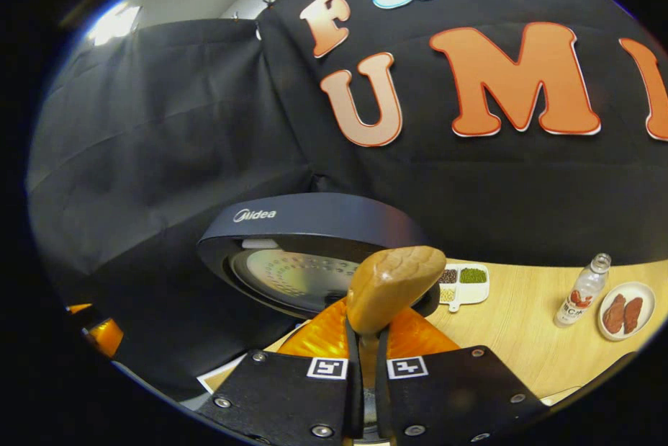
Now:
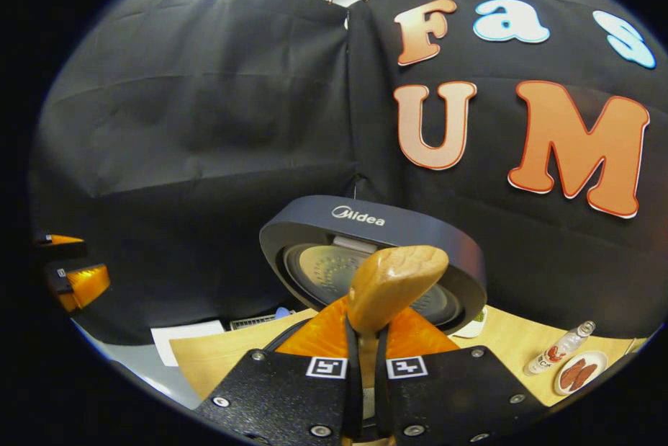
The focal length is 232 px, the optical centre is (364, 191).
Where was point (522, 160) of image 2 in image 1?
[460, 108]
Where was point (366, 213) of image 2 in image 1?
[260, 210]
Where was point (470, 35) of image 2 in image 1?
[372, 9]
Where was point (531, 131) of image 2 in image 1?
[458, 78]
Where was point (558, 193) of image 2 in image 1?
[509, 129]
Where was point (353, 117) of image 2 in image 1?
[291, 122]
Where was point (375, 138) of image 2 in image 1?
[318, 135]
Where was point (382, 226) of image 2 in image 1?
[274, 217]
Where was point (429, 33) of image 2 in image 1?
[334, 19]
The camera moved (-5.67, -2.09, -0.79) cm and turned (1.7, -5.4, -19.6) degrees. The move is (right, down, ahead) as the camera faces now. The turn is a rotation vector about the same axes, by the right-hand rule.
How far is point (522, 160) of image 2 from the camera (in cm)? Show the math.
Same point in image 1: (460, 108)
Lens distortion: too large to triangulate
Estimated depth ≈ 51.3 cm
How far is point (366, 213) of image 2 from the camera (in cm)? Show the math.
Same point in image 1: (260, 210)
Lens distortion: too large to triangulate
Estimated depth ≈ 15.7 cm
